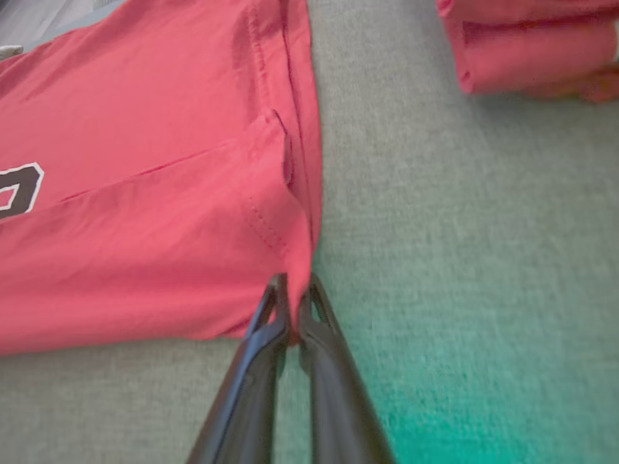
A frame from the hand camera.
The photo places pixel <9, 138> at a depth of 184 mm.
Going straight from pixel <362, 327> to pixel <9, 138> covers 236 mm.
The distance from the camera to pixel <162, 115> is 156 mm.
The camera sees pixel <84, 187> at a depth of 146 mm.
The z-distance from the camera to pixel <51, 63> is 208 mm.
